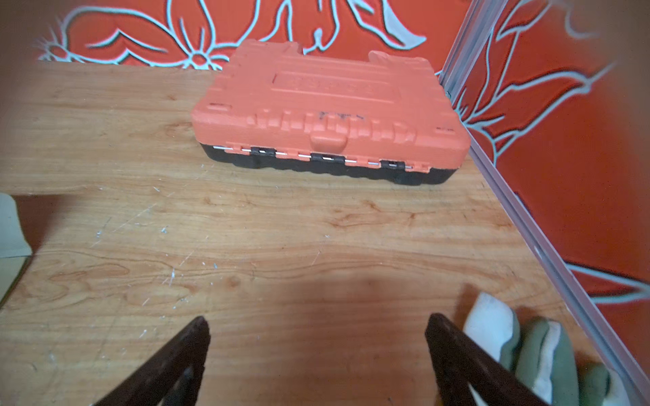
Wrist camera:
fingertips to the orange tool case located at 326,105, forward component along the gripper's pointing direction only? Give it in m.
0.186 meters
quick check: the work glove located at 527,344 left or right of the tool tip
right
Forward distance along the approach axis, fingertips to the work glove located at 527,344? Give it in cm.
3.1 centimeters
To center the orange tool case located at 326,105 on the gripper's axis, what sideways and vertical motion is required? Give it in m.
right: 0.007 meters; up: 0.063 meters
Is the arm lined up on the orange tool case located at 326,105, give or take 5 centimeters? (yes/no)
no
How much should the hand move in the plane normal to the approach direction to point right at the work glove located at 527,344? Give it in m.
right: 0.135 meters; down: 0.057 meters
